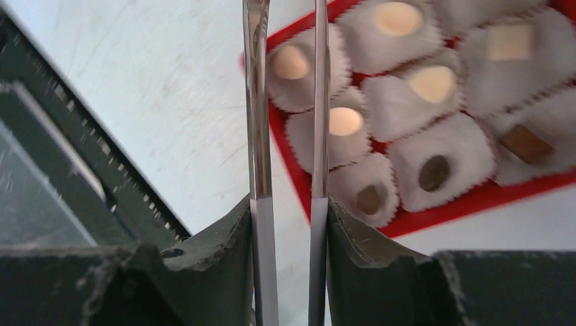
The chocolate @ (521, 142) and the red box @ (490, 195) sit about 0.053 meters from each other.
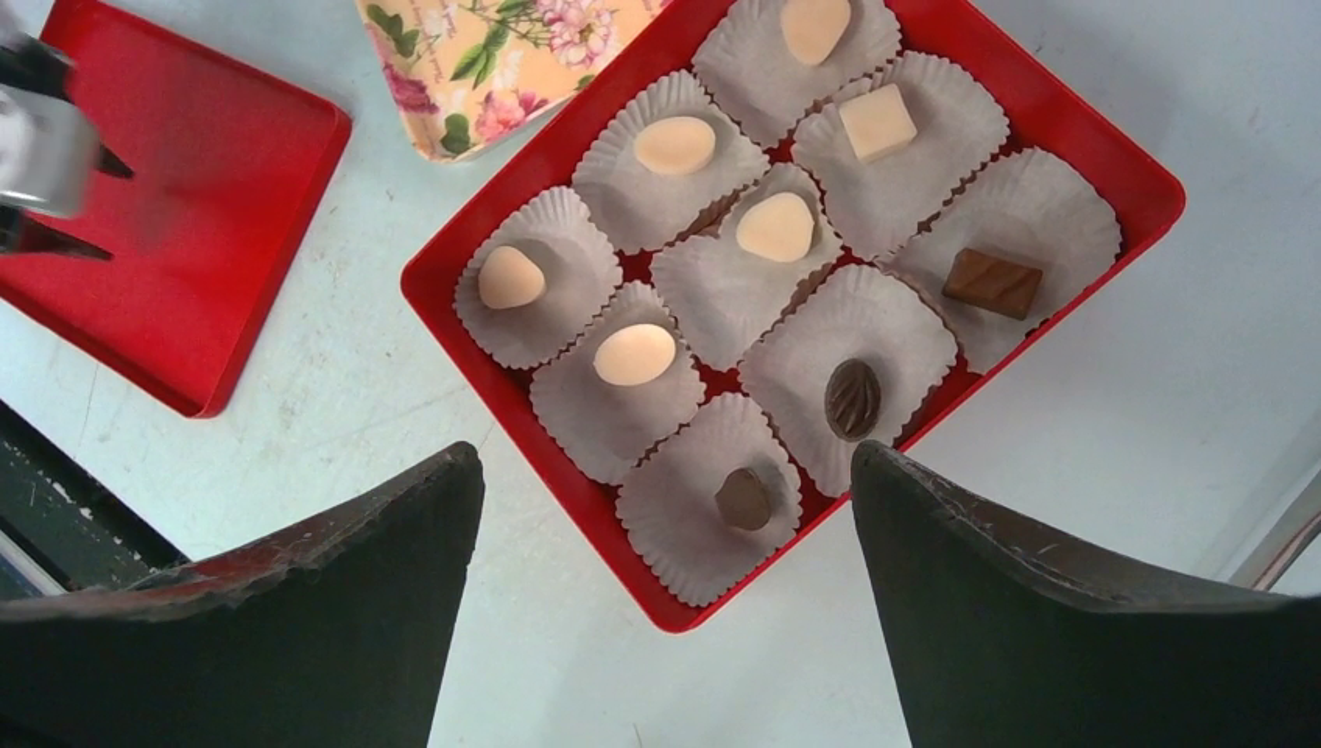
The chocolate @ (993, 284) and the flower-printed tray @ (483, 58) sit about 0.286 meters from each other.
